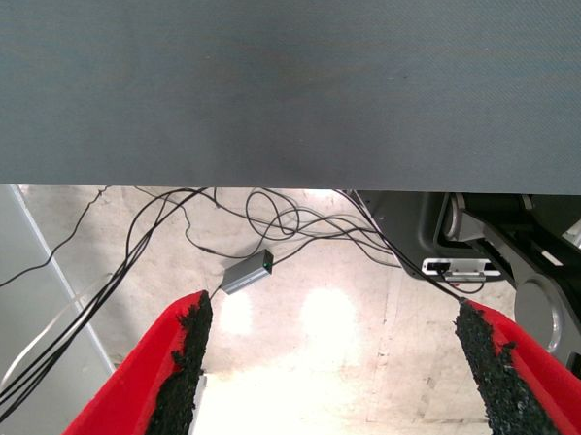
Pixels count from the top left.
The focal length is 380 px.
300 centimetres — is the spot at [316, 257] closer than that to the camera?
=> Yes
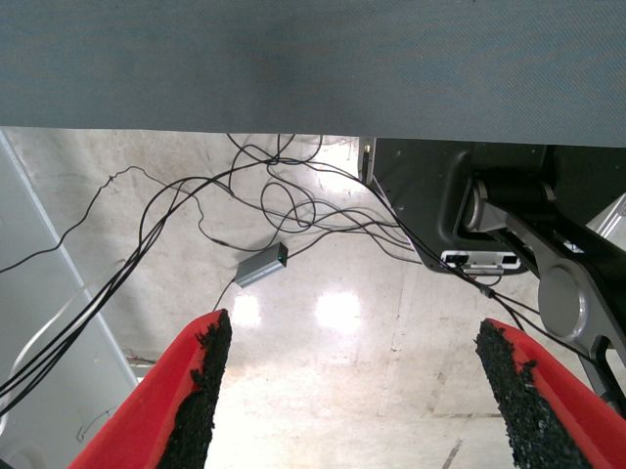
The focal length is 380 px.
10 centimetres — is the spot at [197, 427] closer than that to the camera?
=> Yes
